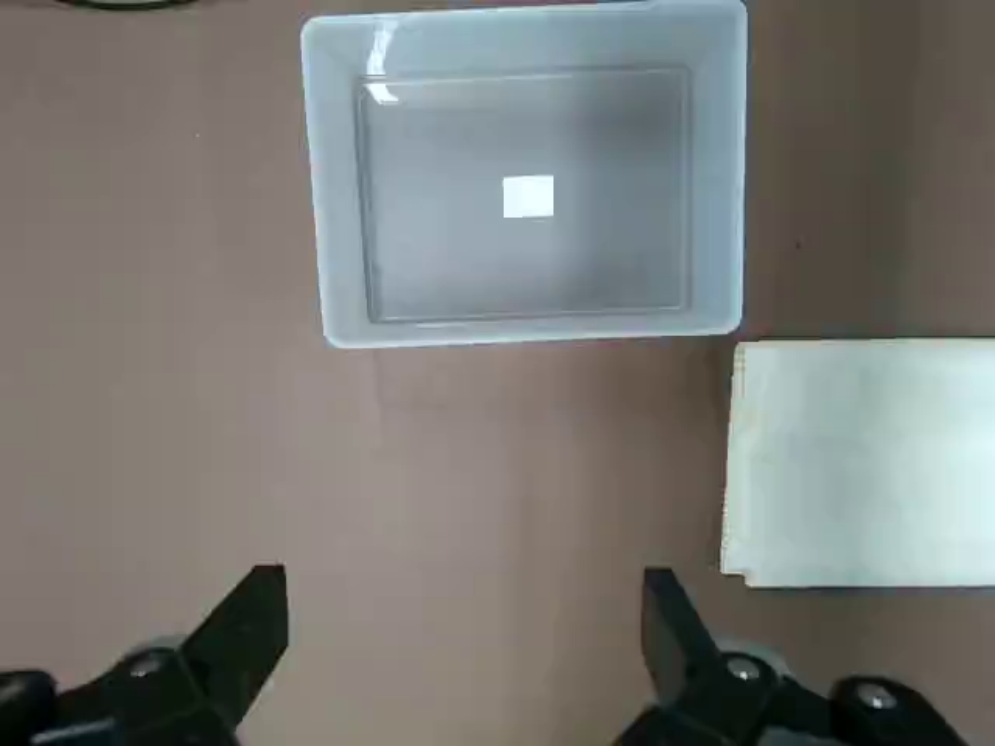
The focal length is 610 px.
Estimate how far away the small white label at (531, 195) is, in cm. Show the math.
True size ≈ 4.4 cm
Opposite edges: (504, 197), (552, 195)
Apparent size = √((552 - 504)² + (197 - 195)²) = 48 px
Depth = focal length × true size / apparent size = 610 × 4.4 / 48 = 55.9 cm
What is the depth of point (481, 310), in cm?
56.7
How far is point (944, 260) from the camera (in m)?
0.550
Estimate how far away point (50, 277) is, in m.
0.564
